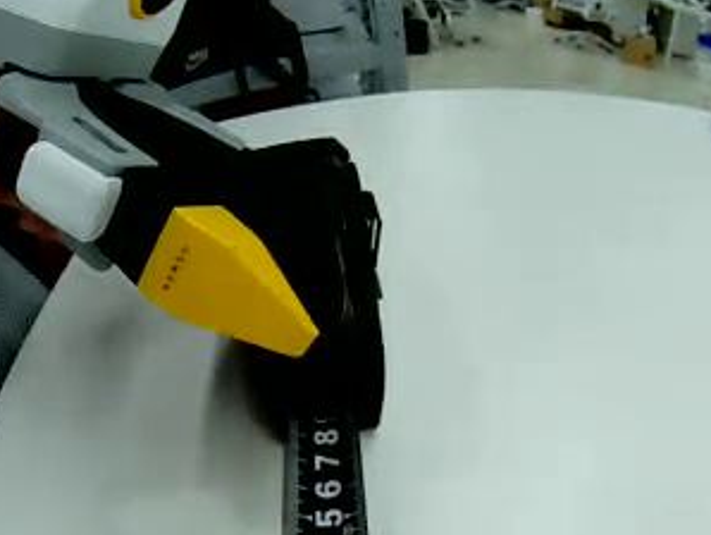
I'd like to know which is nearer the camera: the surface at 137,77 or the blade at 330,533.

The blade at 330,533, I think.

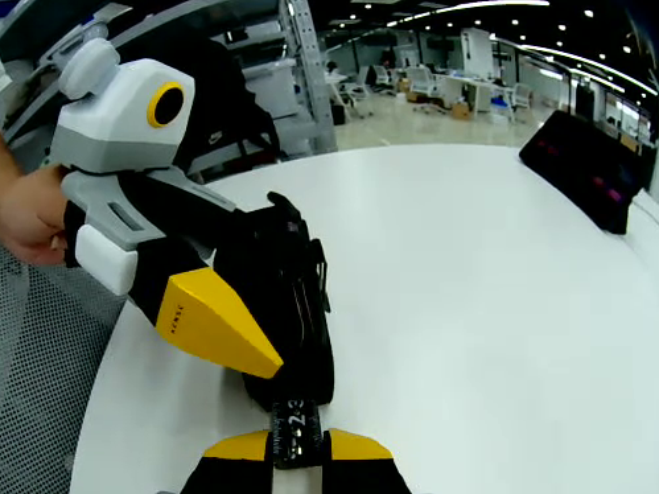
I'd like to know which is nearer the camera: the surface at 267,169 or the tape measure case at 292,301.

The tape measure case at 292,301, I think.

